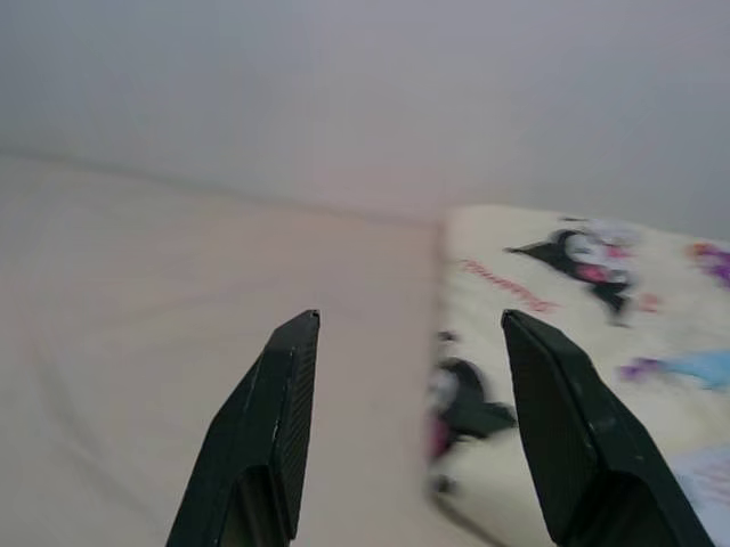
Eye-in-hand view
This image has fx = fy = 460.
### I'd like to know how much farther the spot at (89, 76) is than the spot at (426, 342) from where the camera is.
261 millimetres.

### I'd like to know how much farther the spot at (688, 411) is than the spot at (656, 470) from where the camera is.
358 millimetres.

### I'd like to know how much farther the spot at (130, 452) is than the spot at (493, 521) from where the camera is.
70 millimetres.

